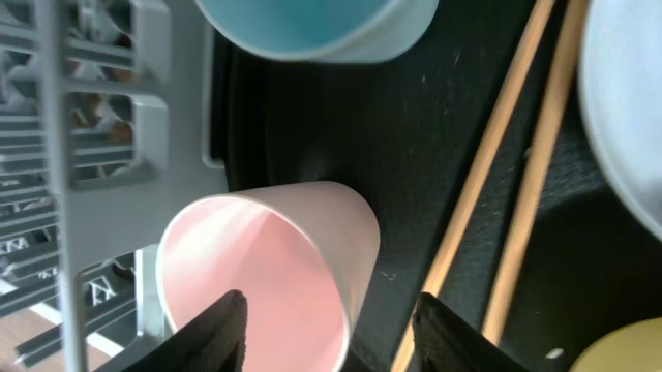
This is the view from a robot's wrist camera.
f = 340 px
offset from gripper axis to the light-blue cup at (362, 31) = Right: 1 cm and up: 7 cm.
